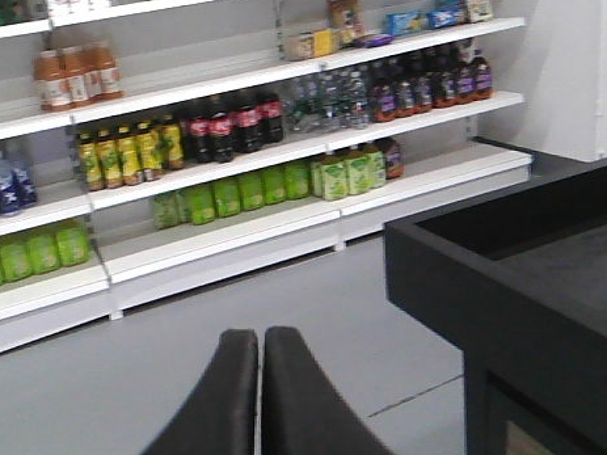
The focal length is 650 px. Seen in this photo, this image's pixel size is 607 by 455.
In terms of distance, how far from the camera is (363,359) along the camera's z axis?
187.1cm

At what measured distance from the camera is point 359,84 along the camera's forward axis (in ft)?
8.555

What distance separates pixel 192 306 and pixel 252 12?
1.177 meters

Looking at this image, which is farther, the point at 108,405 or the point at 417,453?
the point at 108,405

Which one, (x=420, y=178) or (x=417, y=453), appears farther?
(x=420, y=178)

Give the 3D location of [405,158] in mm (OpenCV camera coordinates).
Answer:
(463, -317, 3001)

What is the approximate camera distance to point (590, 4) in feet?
8.341

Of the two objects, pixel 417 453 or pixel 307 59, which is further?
pixel 307 59

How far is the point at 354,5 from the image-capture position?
8.698 feet

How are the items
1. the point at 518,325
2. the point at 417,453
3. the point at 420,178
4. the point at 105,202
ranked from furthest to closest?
the point at 420,178 > the point at 105,202 > the point at 417,453 > the point at 518,325

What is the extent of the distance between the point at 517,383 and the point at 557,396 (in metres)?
0.052

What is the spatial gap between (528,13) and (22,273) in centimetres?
228.1

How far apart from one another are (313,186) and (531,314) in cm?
210.2

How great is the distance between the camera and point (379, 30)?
282.4cm

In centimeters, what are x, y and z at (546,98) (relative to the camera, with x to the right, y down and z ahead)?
(102.9, -55.0, 286.0)

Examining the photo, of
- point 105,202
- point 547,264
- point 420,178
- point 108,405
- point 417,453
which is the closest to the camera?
point 547,264

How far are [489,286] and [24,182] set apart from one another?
191.7 cm

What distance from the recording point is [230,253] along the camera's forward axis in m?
2.392

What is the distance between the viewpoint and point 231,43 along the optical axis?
8.359 ft

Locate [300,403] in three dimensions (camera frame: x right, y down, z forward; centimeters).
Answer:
(0.0, 2.4, 9.0)

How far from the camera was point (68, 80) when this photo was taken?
7.026 feet

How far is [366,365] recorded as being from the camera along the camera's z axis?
6.043 ft

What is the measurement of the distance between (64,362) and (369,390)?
97.9 centimetres
